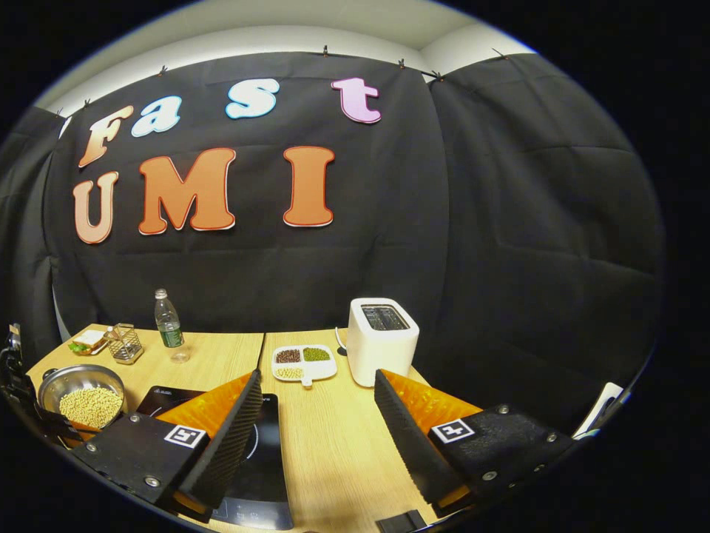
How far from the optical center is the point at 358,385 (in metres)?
0.46

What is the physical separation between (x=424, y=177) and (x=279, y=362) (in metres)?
0.88

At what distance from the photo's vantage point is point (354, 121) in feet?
2.45

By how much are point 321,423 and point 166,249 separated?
754 mm

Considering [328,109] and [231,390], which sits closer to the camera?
[231,390]

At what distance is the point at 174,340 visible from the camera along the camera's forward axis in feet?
1.47

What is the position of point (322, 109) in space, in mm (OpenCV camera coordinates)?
(-89, -668, 701)

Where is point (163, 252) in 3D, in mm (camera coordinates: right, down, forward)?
(-645, -59, 615)

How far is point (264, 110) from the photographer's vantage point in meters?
0.64

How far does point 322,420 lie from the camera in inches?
13.80

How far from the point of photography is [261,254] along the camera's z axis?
0.73 meters

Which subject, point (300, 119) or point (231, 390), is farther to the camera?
point (300, 119)

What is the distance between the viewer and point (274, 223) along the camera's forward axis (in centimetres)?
72.7

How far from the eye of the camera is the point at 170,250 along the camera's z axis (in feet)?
2.04

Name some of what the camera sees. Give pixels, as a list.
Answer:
- pot [82,398]
- cooktop [267,459]

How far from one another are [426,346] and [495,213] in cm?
68.2

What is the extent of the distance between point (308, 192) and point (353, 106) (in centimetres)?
46.1
